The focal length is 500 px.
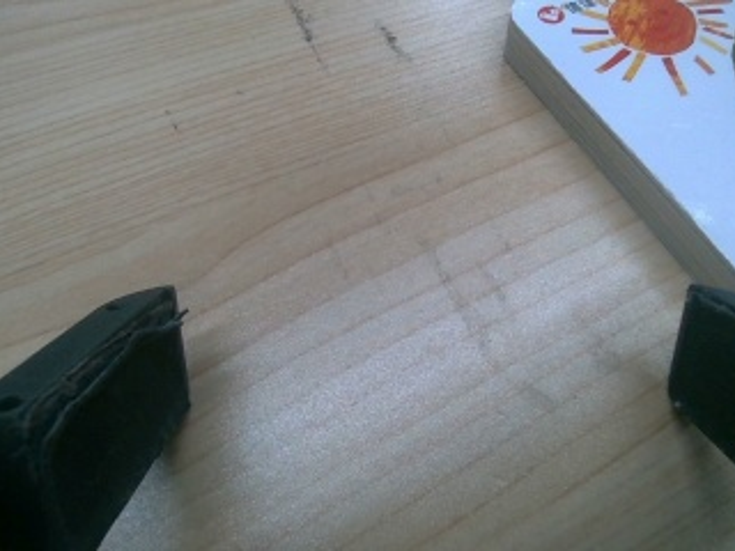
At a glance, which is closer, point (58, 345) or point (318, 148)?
point (58, 345)

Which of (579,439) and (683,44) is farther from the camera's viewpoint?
(683,44)

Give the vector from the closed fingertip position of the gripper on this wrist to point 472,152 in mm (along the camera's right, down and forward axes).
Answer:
(14, -38, 9)

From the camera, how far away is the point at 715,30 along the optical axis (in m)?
0.122

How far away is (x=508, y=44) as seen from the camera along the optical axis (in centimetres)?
13.2

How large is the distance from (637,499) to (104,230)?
0.124 meters

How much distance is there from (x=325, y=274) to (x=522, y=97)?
72 millimetres

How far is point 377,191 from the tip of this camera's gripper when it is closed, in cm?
2.9

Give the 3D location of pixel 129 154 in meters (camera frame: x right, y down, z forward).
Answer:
(-0.059, -0.030, 0.125)

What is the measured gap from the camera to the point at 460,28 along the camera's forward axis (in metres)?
0.143

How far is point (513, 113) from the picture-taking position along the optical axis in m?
0.128

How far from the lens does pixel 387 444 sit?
0.307 feet

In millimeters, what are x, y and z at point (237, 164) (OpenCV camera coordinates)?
(-32, -27, 123)

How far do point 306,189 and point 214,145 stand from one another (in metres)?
0.027

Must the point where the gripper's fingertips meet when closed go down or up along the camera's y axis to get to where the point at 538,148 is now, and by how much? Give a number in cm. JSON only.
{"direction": "up", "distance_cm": 3.9}

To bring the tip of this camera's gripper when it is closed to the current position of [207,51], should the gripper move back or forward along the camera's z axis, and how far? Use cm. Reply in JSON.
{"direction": "forward", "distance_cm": 2.7}

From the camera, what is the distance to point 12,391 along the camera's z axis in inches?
2.29

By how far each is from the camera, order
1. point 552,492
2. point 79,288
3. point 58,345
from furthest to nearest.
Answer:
point 79,288, point 552,492, point 58,345

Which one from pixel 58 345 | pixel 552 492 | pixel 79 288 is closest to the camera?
pixel 58 345

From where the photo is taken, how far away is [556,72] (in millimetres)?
119

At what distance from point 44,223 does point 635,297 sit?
13.4 centimetres

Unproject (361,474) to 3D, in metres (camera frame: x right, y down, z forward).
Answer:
(-0.001, 0.037, 0.091)

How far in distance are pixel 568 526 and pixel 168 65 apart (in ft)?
0.480

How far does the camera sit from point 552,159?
0.398 feet

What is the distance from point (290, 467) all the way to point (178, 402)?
0.024 metres

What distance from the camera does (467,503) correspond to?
0.291ft
